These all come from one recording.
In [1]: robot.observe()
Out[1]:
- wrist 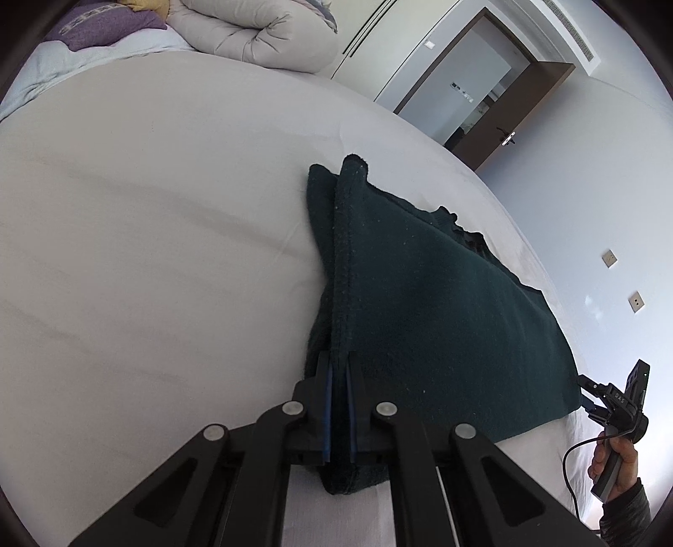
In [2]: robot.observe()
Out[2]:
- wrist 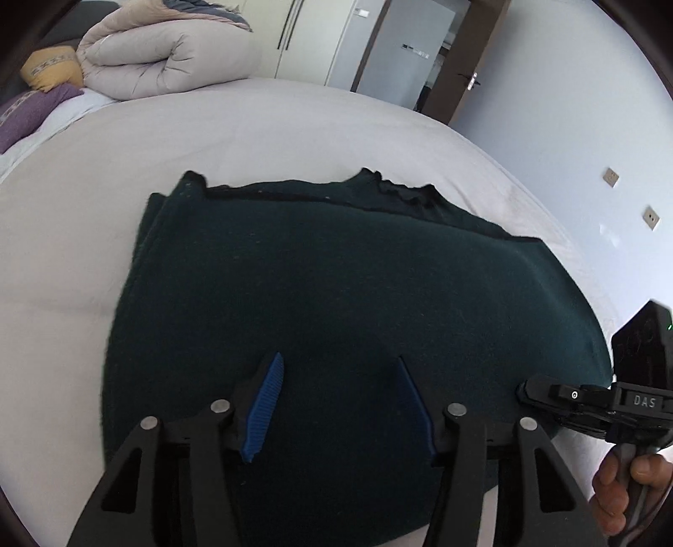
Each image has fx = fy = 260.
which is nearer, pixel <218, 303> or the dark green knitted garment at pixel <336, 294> pixel <218, 303>
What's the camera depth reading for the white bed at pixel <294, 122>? 38.3 centimetres
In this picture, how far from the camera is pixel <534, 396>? 11.6 centimetres
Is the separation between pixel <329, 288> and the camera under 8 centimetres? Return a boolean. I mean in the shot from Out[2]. false
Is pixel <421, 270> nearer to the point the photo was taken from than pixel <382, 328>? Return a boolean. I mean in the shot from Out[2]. false
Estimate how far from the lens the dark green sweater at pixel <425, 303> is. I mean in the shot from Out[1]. 17.9 centimetres
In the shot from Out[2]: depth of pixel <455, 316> 14.9 centimetres
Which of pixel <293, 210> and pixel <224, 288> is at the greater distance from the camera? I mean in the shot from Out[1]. pixel <293, 210>
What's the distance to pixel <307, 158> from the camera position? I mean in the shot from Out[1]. 24.7 centimetres
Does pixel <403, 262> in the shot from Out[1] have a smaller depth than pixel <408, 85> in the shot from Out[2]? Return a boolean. true
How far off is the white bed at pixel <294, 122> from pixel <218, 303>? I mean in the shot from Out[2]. 40.7 centimetres
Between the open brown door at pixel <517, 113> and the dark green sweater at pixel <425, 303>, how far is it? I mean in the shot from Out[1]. 232.9 centimetres
